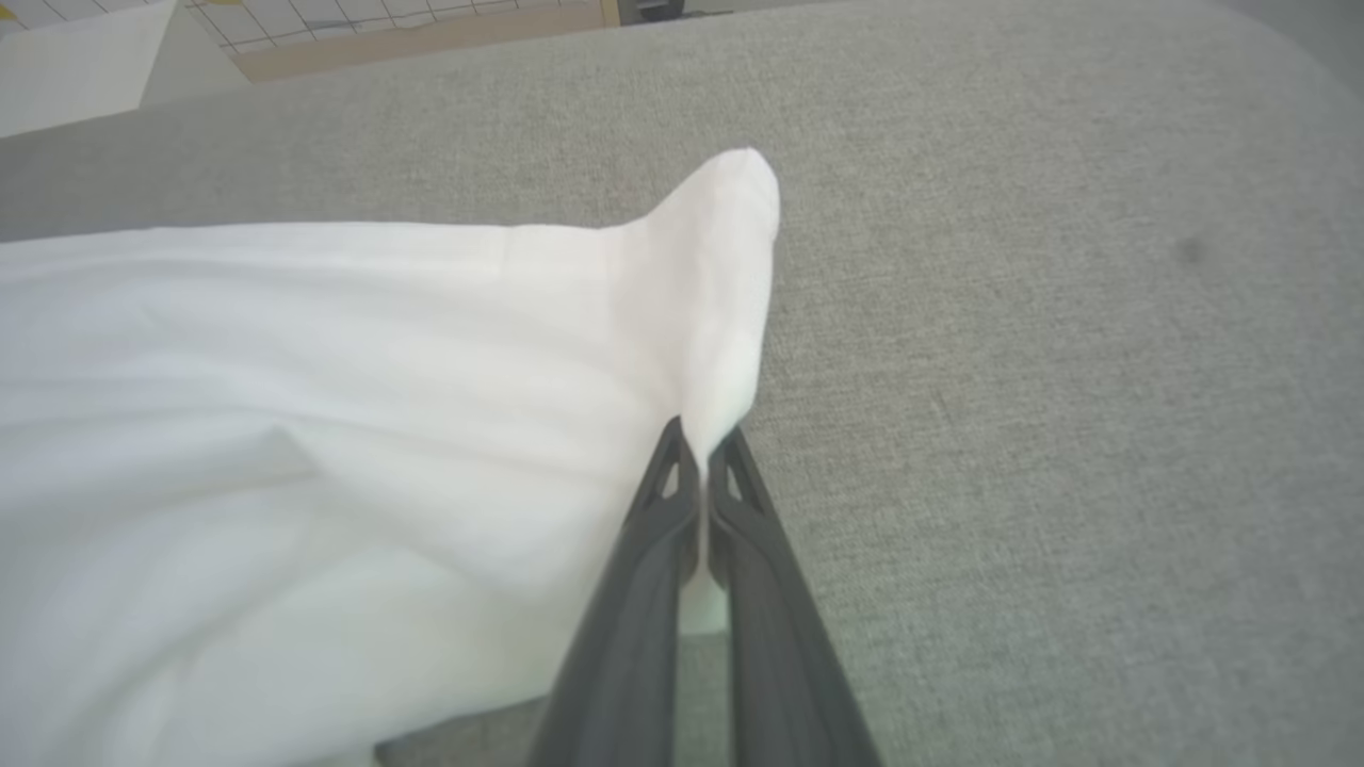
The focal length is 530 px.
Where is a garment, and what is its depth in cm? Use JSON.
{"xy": [338, 411], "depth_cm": 13.4}
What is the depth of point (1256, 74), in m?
0.19
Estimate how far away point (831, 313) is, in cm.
14.2
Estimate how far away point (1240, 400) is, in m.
0.14
